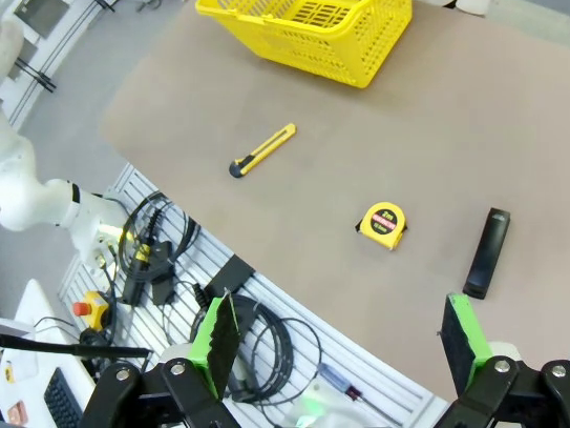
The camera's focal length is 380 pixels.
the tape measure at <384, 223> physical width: 6.0 cm.
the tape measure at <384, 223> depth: 53.4 cm.
